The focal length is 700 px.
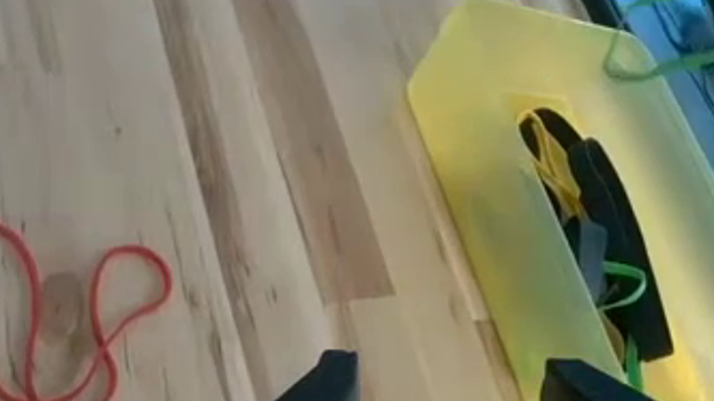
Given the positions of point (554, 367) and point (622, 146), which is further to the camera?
point (622, 146)

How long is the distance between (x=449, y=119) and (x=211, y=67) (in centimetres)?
13.0

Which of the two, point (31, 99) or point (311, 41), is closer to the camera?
point (31, 99)

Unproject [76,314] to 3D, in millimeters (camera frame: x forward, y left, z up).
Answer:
(254, 101, -41)

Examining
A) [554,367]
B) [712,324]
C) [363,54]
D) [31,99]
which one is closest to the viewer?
[554,367]

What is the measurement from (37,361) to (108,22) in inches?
6.46

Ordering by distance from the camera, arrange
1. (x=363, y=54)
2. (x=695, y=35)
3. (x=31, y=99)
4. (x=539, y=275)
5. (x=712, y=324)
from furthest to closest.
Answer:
(x=695, y=35) > (x=712, y=324) > (x=363, y=54) > (x=539, y=275) > (x=31, y=99)

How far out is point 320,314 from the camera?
31.0 centimetres

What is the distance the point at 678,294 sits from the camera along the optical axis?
466 millimetres

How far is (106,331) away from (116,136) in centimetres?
8.8

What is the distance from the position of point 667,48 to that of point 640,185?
9.075ft

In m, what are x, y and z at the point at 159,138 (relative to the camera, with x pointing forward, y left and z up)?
(0.314, 0.086, 0.027)

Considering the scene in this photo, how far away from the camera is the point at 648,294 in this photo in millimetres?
419

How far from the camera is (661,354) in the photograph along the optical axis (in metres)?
0.414

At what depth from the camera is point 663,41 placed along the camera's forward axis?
2.944 metres

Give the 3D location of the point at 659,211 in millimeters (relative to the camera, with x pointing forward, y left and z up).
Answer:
(481, -214, -7)

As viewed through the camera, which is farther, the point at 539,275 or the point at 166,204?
the point at 539,275

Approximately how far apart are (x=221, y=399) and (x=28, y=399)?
2.65 inches

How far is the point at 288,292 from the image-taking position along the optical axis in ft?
1.007

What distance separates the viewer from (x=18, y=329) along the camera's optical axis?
242mm

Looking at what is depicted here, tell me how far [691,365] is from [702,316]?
0.043 meters

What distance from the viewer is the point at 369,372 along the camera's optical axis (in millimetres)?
308

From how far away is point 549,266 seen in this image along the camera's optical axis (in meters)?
0.335
